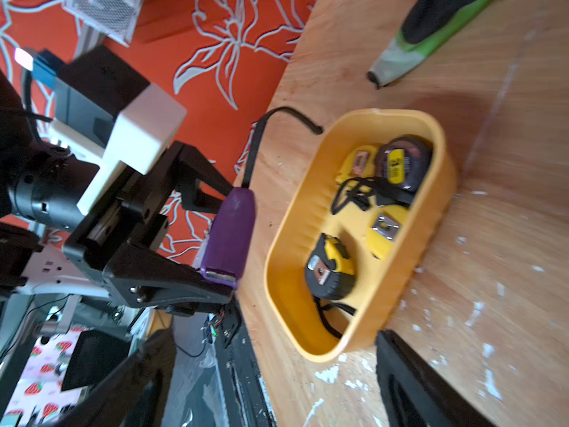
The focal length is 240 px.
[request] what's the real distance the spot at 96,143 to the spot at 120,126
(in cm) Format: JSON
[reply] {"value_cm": 2.3}
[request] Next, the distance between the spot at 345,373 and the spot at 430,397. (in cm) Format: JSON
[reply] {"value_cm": 23.9}
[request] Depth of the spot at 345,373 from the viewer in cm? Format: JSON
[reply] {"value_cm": 27.1}
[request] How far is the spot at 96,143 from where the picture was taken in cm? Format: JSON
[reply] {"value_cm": 11.4}
